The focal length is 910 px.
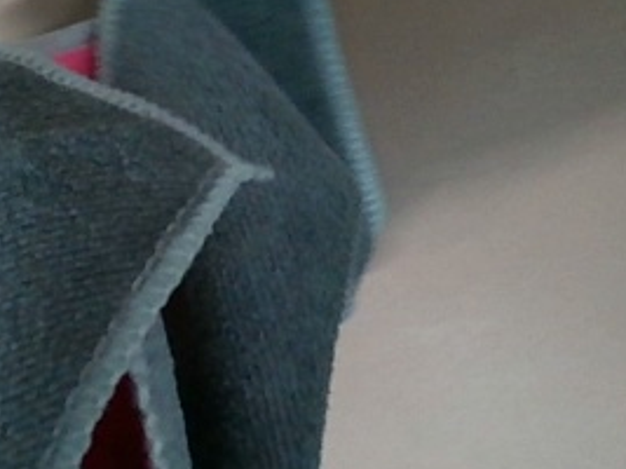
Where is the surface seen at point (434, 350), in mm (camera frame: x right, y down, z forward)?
(43, 41, 325)

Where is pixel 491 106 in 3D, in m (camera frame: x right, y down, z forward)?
(0.049, -0.036, 0.258)

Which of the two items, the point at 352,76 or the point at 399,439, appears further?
the point at 399,439

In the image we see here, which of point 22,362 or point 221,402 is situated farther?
point 221,402

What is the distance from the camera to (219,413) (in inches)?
6.47

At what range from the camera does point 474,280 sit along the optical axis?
302 mm

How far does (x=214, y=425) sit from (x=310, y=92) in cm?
11.3

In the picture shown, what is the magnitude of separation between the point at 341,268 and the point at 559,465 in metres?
0.210

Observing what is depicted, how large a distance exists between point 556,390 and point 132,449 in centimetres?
22.5

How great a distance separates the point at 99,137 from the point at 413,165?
12.4 centimetres

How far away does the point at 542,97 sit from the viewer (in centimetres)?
25.7

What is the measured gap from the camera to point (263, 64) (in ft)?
0.794

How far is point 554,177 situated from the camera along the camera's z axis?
0.274 meters

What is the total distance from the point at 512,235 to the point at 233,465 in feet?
0.510

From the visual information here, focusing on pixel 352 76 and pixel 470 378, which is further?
pixel 470 378

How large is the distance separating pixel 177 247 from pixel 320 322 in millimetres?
41

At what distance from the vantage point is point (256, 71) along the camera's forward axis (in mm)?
235

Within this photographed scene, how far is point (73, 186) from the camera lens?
16.1 cm

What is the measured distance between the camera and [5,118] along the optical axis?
0.559 feet

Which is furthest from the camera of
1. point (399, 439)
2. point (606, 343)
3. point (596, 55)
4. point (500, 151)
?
point (399, 439)

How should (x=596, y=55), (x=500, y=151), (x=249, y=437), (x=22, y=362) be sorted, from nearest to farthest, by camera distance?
1. (x=22, y=362)
2. (x=249, y=437)
3. (x=596, y=55)
4. (x=500, y=151)

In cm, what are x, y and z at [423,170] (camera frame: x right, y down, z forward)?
(3.2, -1.9, 27.3)

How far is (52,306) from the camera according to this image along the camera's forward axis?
0.488ft
